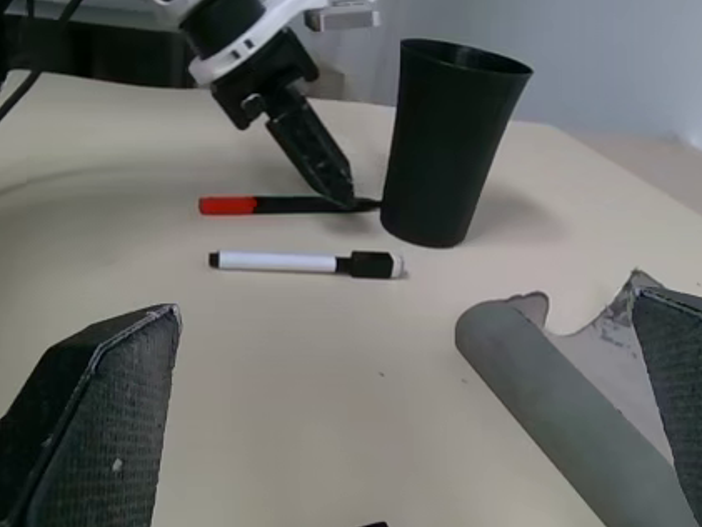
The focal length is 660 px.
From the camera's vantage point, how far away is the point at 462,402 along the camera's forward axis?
298 millimetres

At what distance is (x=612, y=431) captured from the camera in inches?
9.81

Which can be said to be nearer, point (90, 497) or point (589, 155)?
point (90, 497)

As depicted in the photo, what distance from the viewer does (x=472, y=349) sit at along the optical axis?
311mm

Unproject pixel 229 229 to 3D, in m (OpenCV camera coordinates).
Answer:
(-0.073, -0.021, 0.399)

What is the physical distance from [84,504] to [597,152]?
742 millimetres

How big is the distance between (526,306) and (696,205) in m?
0.38

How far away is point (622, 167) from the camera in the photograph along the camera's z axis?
2.273 ft

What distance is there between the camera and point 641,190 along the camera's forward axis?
0.63 metres

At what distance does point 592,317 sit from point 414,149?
144 millimetres

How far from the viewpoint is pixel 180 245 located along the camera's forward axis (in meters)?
0.37

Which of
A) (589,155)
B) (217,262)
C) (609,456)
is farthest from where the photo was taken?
(589,155)

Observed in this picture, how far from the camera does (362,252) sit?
1.242ft

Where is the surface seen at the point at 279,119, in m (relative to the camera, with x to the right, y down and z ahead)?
(-0.042, -0.085, 0.391)

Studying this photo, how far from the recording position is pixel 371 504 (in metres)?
0.23

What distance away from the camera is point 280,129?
0.39m

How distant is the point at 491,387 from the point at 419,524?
3.60 inches

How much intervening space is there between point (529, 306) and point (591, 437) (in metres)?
0.09

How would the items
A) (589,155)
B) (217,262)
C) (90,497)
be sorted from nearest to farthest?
1. (90,497)
2. (217,262)
3. (589,155)

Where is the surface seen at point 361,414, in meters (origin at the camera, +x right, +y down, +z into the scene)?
(0.004, 0.064, 0.277)

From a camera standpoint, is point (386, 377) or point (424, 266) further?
point (424, 266)

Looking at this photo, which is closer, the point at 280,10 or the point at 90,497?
the point at 90,497
